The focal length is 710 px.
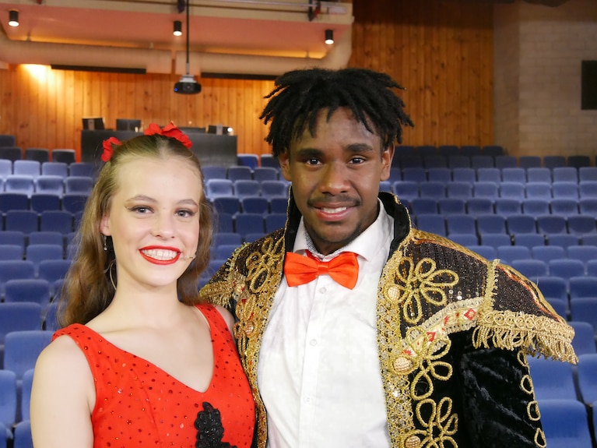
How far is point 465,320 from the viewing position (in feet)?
5.25

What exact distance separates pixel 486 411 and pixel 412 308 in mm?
275

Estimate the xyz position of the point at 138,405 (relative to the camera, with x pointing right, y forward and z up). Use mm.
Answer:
(-363, 1612, -412)

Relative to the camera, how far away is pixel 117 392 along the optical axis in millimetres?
1592

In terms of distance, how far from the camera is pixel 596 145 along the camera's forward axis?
11450 mm

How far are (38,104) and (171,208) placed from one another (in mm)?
10697

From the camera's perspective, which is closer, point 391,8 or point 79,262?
point 79,262

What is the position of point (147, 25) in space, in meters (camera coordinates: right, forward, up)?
(-2.21, 10.36, 2.90)

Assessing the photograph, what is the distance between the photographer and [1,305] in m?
4.68

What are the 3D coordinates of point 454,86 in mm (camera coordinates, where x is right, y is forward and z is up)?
(2710, 12456, 2399)

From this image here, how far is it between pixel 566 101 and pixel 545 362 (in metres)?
8.21

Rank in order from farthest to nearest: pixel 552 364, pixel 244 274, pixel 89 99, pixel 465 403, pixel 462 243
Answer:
pixel 89 99, pixel 462 243, pixel 552 364, pixel 244 274, pixel 465 403

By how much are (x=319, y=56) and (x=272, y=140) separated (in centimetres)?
996

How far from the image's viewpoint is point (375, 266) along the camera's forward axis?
1782mm

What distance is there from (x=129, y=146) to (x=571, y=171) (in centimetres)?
858

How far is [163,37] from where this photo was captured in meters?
10.8

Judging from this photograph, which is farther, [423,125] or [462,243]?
[423,125]

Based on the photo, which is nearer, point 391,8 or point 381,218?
point 381,218

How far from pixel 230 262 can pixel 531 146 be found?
1028 centimetres

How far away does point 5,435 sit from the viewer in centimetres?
319

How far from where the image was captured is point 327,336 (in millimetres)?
1665

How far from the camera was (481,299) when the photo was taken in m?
1.61

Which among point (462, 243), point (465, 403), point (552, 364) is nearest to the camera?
point (465, 403)
